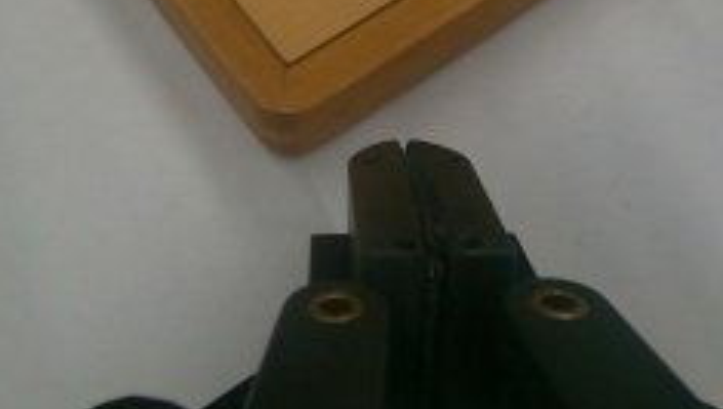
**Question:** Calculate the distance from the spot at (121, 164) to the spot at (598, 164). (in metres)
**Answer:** 0.096

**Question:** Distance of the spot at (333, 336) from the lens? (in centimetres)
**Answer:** 6.7

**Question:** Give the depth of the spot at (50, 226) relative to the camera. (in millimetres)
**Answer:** 126

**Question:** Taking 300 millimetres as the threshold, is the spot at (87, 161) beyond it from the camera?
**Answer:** no

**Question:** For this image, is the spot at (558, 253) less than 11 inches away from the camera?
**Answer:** yes

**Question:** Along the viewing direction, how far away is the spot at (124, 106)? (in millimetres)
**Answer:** 135

